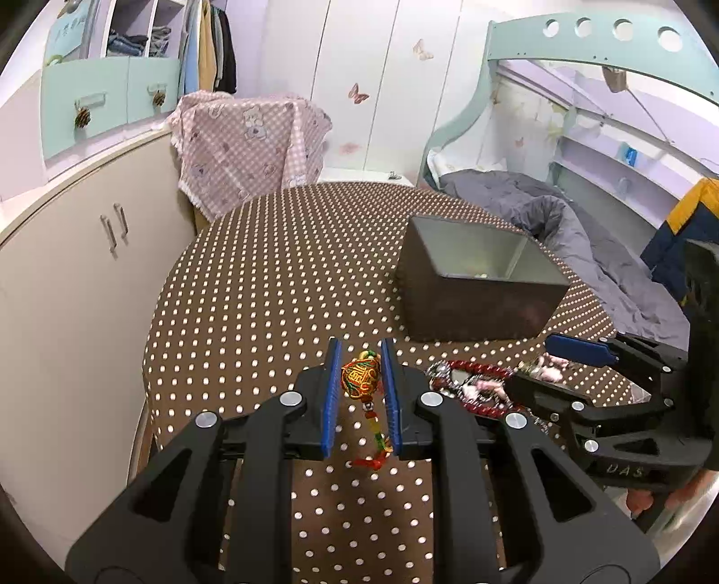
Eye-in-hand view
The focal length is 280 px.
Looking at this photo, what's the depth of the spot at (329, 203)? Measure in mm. 397
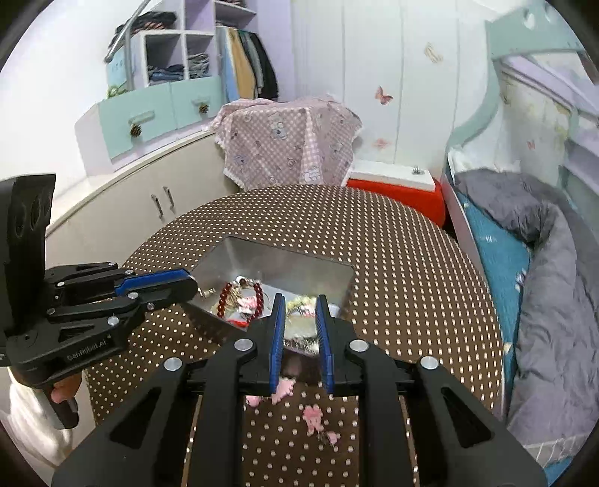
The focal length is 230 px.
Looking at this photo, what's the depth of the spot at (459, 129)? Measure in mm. 1111
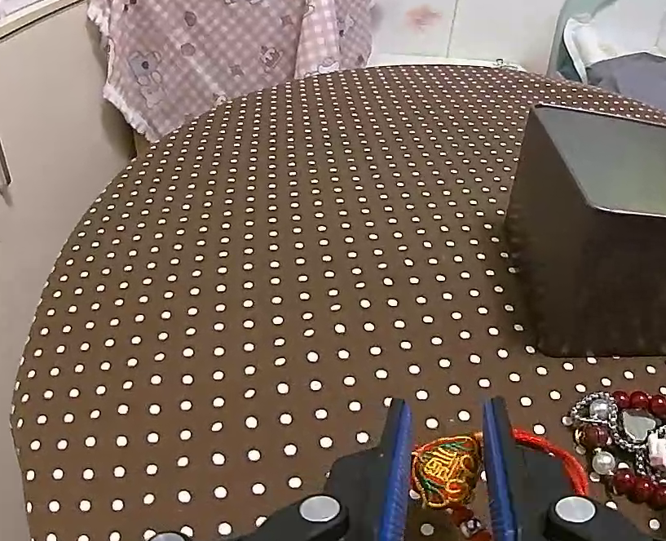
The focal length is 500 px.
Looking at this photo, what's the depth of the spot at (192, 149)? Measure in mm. 312
